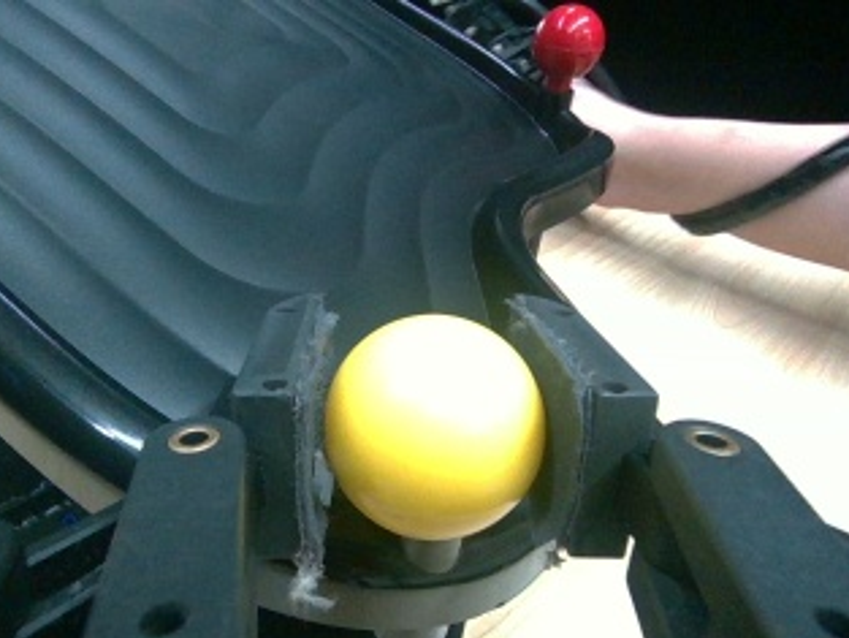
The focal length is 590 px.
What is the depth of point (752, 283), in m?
0.37
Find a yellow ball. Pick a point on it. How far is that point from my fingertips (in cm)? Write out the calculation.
Where the fingertips would meet: at (414, 365), depth ≈ 11.4 cm
Yellow ball: at (432, 443), depth ≈ 8.0 cm
Ahead = object depth - fingertip depth = 8.0 - 11.4 = -3.4 cm
Right of the fingertips ≈ 0.0 cm
Down from the fingertips ≈ 0.8 cm
Total distance = sqrt(ahead^2 + right^2 + down^2) = sqrt((-3.4)^2 + 0.0^2 + 0.8^2) = 3.5 cm
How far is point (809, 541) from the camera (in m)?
0.06
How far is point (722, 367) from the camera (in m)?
0.31
